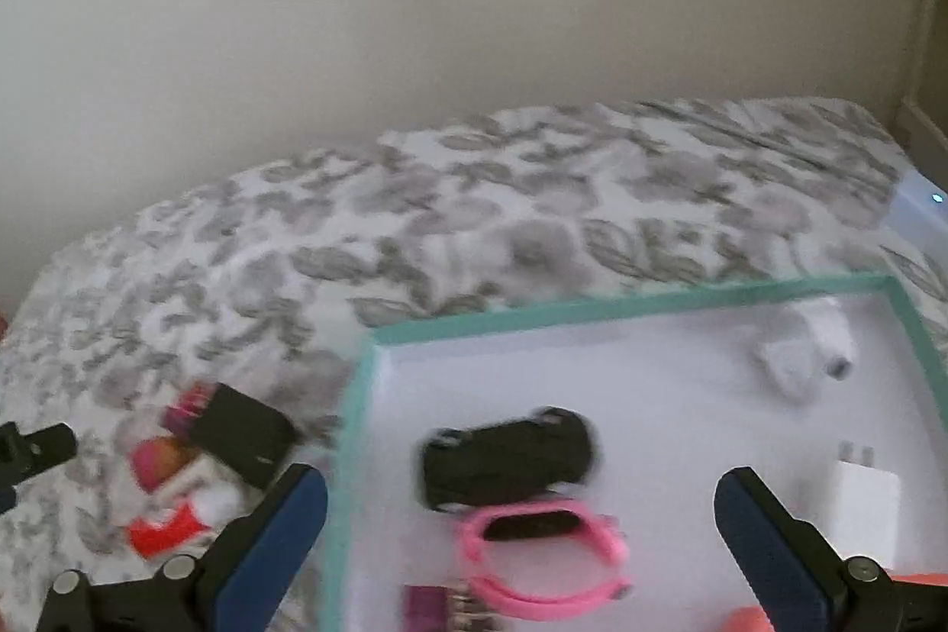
which direction does the pink wristband watch need to be dragged to reach the white plug adapter, right or left?
right
Direction in the image for moving the black box at <246, 427> to the pink wristband watch? Answer up or down.
down
Left or right: which way does the black box at <246, 427> travel to reach the pink wristband watch in this shot?
right
Which way along the image's horizontal axis does the black toy car need to go to meet the black box at <246, 427>? Reply with left or right.
left
Vertically in the frame, which direction is the pink wristband watch from the black toy car: down or up?
down
quick depth q: does the white plug adapter need to go farther from the cam or closer to the cam to get to the black box at <246, 427>?
farther
